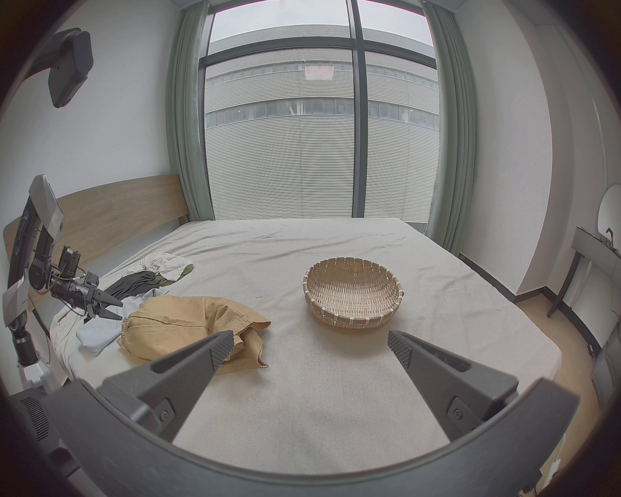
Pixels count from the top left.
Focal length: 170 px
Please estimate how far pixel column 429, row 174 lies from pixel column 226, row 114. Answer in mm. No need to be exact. approx. 1888 millimeters
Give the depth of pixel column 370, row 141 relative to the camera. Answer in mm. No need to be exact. approx. 1166 millimeters
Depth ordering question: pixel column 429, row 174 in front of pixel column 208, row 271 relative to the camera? no
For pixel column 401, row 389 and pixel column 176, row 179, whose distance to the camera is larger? pixel column 176, row 179
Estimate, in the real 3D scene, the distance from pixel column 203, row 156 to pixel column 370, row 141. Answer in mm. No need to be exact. approx. 1455 millimeters
